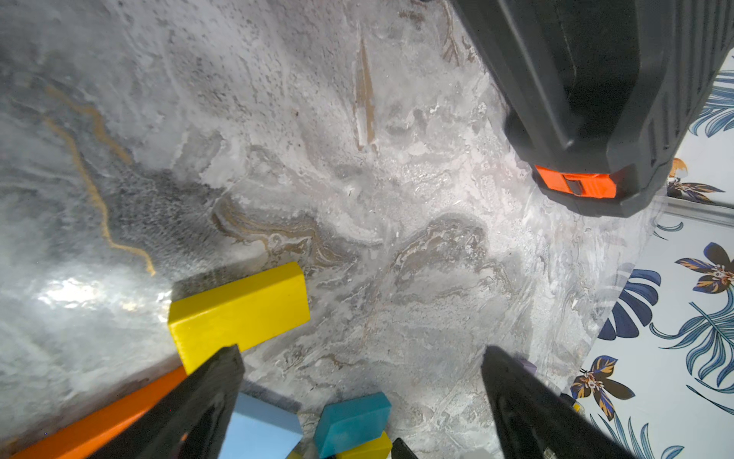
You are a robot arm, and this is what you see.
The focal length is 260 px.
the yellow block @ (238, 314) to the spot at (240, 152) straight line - 70 mm.
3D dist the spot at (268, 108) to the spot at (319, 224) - 61 mm.
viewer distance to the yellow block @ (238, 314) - 121 mm.
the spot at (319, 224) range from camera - 147 mm.
